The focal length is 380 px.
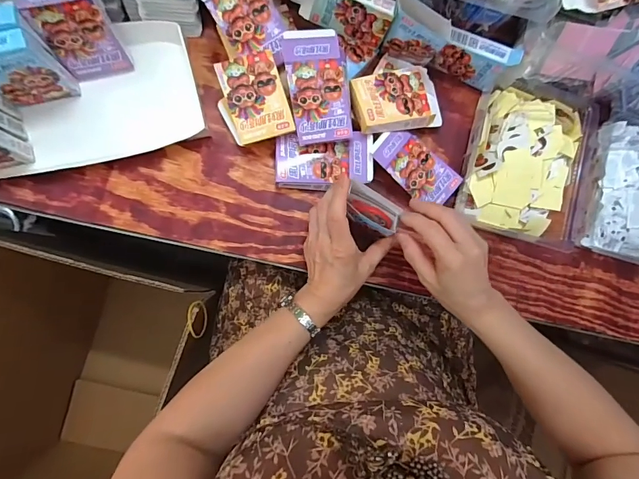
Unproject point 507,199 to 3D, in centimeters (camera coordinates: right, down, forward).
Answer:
(25.0, -5.3, 48.3)

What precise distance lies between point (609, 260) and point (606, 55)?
28.6 cm

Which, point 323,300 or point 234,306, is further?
point 234,306

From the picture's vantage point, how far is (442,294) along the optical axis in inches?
15.31

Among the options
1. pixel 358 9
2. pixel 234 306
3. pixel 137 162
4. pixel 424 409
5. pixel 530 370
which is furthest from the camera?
pixel 234 306

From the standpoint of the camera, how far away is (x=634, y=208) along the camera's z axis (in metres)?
0.48

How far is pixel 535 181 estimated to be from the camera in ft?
1.56

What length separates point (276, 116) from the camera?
0.45m

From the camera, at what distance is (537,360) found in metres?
0.37

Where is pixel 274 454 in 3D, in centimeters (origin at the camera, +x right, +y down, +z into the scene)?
(-2.8, 14.1, 25.4)

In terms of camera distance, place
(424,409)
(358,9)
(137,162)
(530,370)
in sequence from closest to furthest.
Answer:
1. (424,409)
2. (530,370)
3. (358,9)
4. (137,162)

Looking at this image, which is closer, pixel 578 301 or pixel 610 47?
pixel 610 47

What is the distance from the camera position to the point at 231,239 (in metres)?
0.50

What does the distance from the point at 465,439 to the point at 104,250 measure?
850 millimetres

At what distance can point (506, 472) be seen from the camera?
9.37 inches

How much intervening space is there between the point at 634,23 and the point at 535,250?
30.9 cm

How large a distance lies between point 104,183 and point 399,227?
0.36 meters

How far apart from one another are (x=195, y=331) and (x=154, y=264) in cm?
53.2

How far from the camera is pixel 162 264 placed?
94.7cm

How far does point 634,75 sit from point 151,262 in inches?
38.16

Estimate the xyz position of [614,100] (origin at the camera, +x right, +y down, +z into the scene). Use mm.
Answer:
(421, -198, 501)

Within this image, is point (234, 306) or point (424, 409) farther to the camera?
point (234, 306)

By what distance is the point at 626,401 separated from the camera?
22.84 inches
